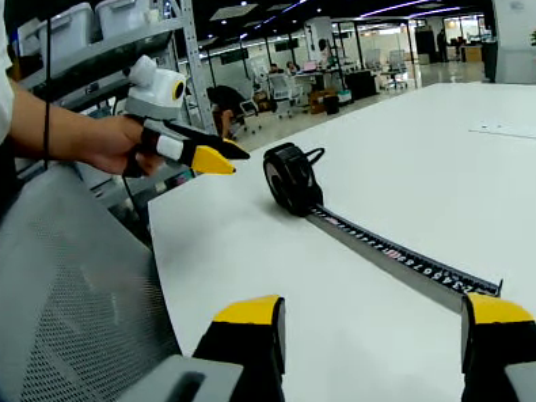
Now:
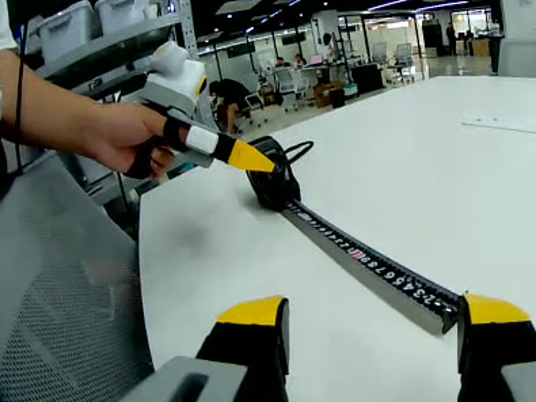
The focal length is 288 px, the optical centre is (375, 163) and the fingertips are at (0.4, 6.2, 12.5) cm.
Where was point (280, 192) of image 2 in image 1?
[303, 197]
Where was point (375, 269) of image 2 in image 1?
[412, 266]
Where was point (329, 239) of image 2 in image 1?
[361, 241]
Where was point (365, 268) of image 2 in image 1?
[403, 266]
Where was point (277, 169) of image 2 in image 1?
[302, 174]
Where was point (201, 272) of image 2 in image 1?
[229, 277]
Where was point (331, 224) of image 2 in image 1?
[361, 227]
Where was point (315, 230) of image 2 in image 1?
[345, 233]
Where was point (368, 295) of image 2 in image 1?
[400, 293]
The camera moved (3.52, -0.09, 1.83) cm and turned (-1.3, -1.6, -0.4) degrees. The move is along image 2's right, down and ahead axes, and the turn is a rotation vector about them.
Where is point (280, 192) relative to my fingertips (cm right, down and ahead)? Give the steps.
Same point in image 1: (303, 197)
Lens distortion: too large to triangulate
Depth by eye ~ 33.2 cm
Right of the camera ~ -11.4 cm
Down from the camera ~ 3.4 cm
Offset = (right, down, depth) - fingertips = (-11.4, 3.4, 33.2) - (0.4, 6.2, 12.5) = (-11.8, -2.8, 20.7) cm
Between the fingers? no
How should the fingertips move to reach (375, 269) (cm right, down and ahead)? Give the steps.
Same point in image 1: (412, 266)
Lens distortion: small
With the camera's turn undone = (412, 266) rotated by (1.3, 1.6, 0.4) degrees = (419, 259)
Parallax in x = 419 - 375 = 44 px
Pixels from centre = 419 - 375 = 44 px
Depth = (focal length * move right - pixels from centre * move ahead) / parallax = (288 * 3.52 - 44 * 1.83) / 44 = (1013.76 - 80.52) / 44 = 933.24 / 44 = 21.2 cm
Right of the camera ~ 0.0 cm
Down from the camera ~ 8.2 cm
Offset = (right, down, depth) - fingertips = (0.0, 8.2, 21.2) - (0.4, 6.2, 12.5) = (-0.4, 2.0, 8.7) cm
Between the fingers? no
